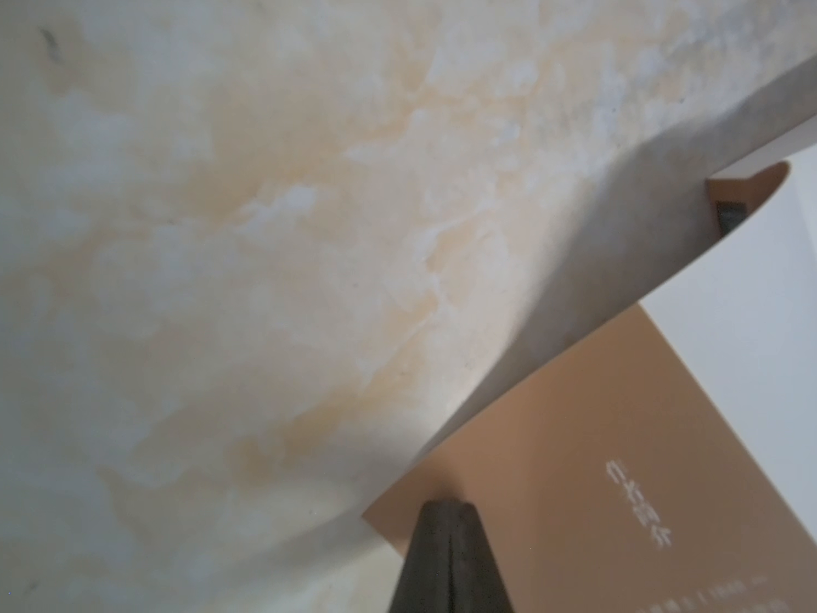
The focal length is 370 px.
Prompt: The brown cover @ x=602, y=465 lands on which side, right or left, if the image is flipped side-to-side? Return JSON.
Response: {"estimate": "left"}

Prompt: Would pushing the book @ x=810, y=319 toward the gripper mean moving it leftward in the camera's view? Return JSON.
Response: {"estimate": "yes"}

